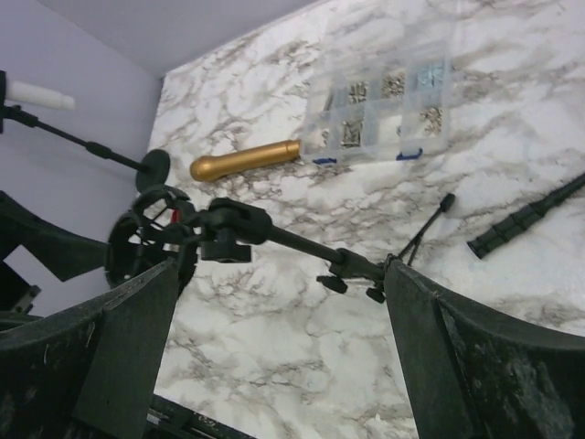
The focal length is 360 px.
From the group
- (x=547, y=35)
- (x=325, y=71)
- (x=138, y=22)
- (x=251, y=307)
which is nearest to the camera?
(x=547, y=35)

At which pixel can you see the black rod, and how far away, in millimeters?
(530, 219), 354 millimeters

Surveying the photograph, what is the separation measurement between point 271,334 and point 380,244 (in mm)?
203

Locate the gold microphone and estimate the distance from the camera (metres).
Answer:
(246, 160), 0.592 metres

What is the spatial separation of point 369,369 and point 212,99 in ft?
1.96

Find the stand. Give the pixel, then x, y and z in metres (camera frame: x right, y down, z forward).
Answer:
[366,269], at (0.064, 0.043, 0.326)

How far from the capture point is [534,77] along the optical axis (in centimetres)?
39.6

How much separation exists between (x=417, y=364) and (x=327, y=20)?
0.63 meters

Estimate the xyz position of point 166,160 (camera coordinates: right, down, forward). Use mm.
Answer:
(-277, -132, 773)

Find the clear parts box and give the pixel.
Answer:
(383, 108)

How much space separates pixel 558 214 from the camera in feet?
1.15

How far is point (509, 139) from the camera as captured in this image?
0.39 meters

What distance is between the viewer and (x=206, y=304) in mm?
601

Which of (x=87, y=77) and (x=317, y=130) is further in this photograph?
(x=87, y=77)

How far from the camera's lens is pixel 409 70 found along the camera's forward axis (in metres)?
0.48

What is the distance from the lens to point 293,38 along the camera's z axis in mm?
649

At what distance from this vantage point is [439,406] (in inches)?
3.66

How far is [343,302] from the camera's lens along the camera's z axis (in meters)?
0.46

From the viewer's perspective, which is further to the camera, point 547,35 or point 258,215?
point 547,35

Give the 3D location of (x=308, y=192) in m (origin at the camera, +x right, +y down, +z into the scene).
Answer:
(0.020, -0.043, 0.538)

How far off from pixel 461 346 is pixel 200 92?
2.630 feet
